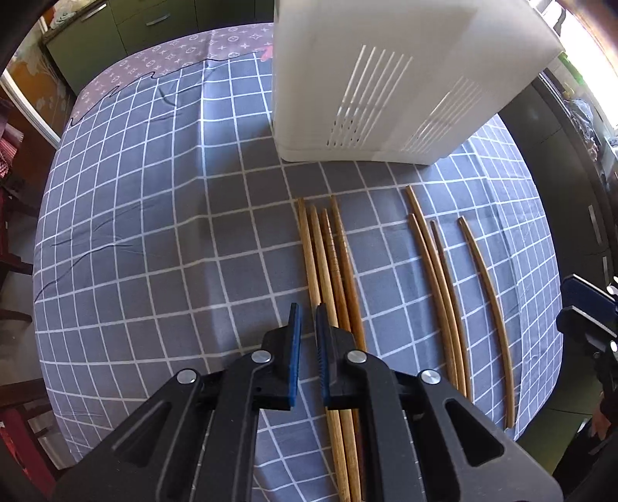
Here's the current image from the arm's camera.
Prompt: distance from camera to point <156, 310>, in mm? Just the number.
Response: 121

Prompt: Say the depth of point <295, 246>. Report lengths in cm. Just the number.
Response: 14.1

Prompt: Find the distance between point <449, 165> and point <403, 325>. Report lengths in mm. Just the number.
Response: 145

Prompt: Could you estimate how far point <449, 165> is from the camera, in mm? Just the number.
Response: 175

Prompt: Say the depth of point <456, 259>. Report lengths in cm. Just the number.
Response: 15.5

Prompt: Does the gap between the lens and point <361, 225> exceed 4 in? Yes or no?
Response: yes

